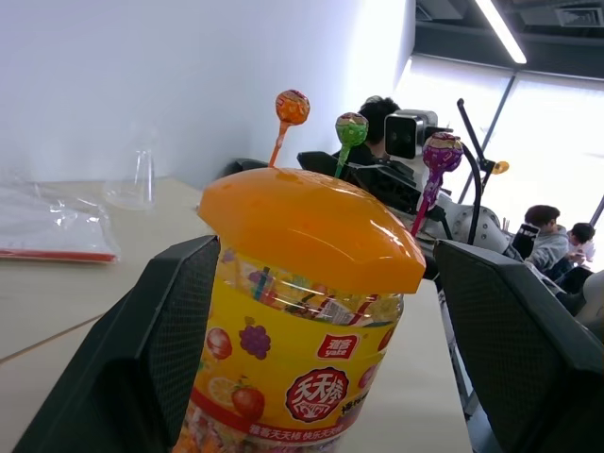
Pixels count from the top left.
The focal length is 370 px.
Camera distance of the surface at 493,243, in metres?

around 0.410 m

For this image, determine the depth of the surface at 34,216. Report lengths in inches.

around 18.9 in

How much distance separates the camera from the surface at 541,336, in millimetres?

around 60 mm

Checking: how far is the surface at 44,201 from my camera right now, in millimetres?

around 522 mm

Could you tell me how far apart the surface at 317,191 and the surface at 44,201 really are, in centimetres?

around 50.0 cm

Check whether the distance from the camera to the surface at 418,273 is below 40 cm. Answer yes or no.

yes

